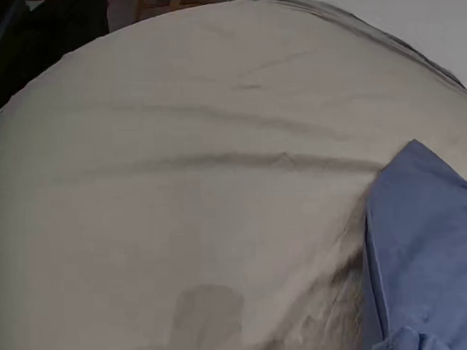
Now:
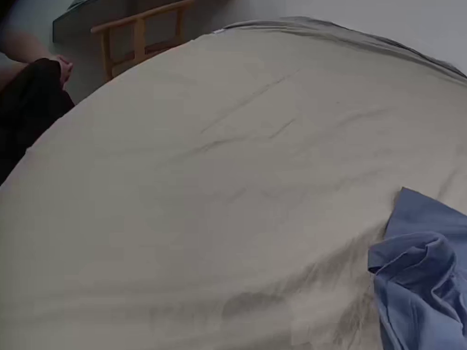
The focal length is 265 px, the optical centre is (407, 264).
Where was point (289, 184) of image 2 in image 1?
[306, 128]
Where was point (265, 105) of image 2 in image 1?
[292, 69]
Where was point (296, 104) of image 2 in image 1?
[316, 74]
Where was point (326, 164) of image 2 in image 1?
[337, 122]
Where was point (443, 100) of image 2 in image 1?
[438, 100]
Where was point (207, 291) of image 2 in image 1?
[232, 181]
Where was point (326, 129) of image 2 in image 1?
[339, 98]
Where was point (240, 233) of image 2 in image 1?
[265, 150]
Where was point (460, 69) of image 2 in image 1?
[458, 78]
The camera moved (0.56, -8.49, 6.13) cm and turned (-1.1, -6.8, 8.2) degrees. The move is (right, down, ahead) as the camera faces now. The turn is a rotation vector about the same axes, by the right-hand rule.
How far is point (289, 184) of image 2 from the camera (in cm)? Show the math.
In image 1: (306, 128)
Lens distortion: too large to triangulate
Depth by eye ≈ 26.5 cm
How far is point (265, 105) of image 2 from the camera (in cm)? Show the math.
In image 1: (292, 69)
Lens distortion: too large to triangulate
Depth by eye ≈ 32.5 cm
